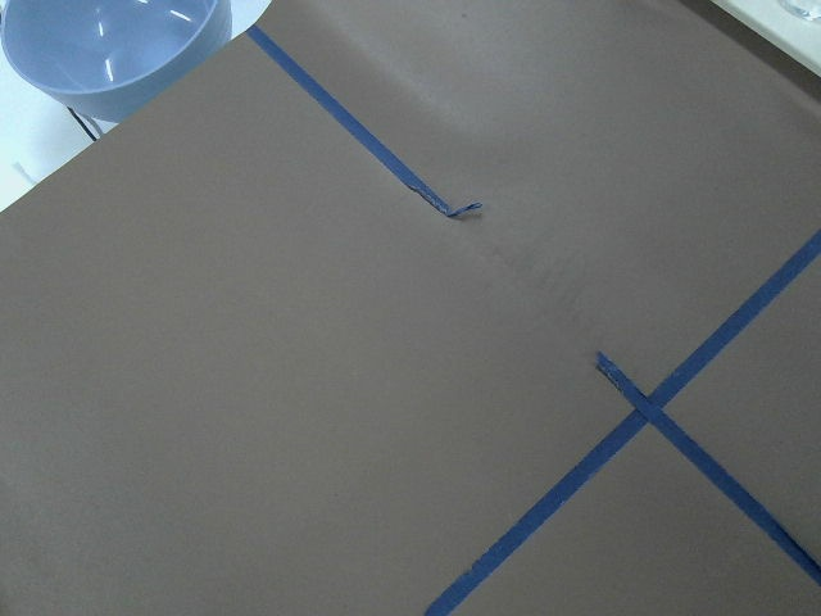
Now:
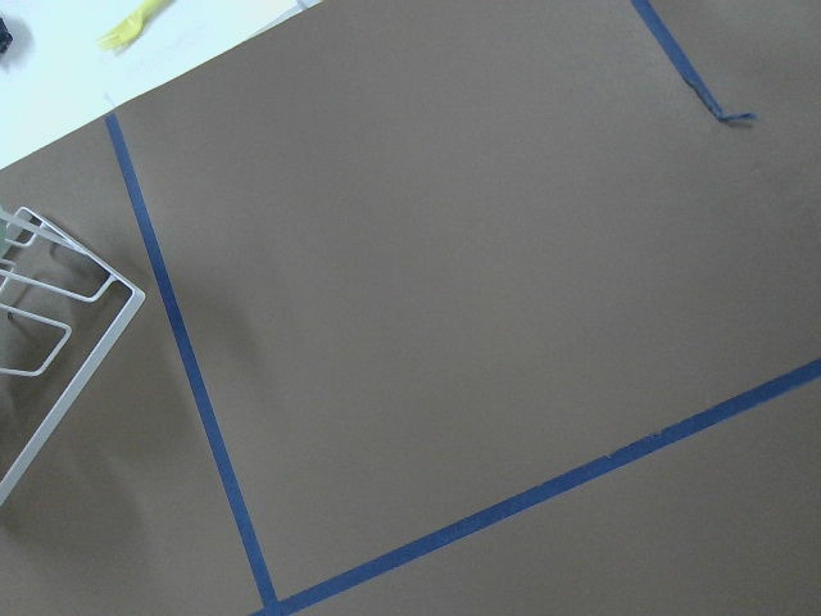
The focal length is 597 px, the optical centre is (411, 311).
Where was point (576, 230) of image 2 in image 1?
[336, 363]
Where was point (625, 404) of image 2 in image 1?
[428, 545]
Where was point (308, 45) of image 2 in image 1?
[23, 235]
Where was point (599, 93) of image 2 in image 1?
[329, 216]
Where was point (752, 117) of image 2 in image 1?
[479, 206]
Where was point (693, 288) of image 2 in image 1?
[466, 394]
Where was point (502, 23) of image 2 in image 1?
[220, 169]
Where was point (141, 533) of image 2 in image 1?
out of view
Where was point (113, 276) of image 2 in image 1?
out of view
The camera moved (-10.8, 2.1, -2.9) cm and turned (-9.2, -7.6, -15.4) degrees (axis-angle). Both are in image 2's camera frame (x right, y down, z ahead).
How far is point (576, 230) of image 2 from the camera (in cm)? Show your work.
Same point in image 1: (336, 363)
Lens distortion: small
Without the rotation = (336, 363) rotated by (9.2, 7.6, 15.4) degrees = (417, 257)
Shift in x = 417 - 576 = -159 px
Pixels from centre = 417 - 411 = 6 px
Depth = (focal length · move right - pixels from centre · move ahead) / shift = (597 · (-10.8) - 6 · (-2.9)) / (-159) = (-6447.6 - (-17.4)) / (-159) = -6430.2 / (-159) = 40.4 cm
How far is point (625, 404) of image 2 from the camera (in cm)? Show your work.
Same point in image 1: (428, 545)
Lens distortion: small
Without the rotation = (428, 545) rotated by (9.2, 7.6, 15.4) degrees = (456, 449)
Shift in x = 456 - 625 = -169 px
Pixels from centre = 456 - 411 = 45 px
Depth = (focal length · move right - pixels from centre · move ahead) / shift = (597 · (-10.8) - 45 · (-2.9)) / (-169) = (-6447.6 - (-130.5)) / (-169) = -6317.1 / (-169) = 37.4 cm
